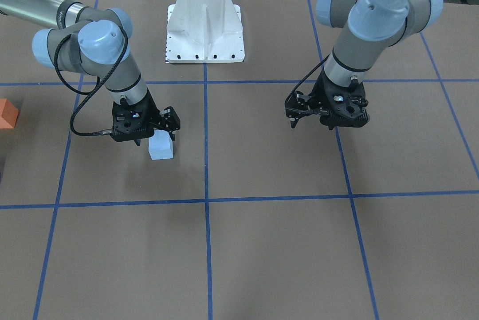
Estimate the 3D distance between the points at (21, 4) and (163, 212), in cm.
56.9
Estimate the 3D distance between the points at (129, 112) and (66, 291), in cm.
45.9
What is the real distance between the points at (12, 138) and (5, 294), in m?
0.42
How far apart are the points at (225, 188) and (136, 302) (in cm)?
35.6
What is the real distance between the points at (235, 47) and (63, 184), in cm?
69.2
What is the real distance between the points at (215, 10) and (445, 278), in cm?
97.7
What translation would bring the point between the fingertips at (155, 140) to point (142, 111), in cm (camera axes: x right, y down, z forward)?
0.6, -5.2, -14.3
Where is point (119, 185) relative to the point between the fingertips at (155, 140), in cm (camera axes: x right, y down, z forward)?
-11.3, 11.9, 5.1
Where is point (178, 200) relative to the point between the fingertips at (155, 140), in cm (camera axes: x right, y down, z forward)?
5.4, 16.0, 3.7
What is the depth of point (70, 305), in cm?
71.6
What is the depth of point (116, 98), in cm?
59.4
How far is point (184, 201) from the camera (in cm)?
83.4
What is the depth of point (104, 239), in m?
0.78
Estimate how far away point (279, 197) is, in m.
0.84
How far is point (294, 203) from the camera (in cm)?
84.4
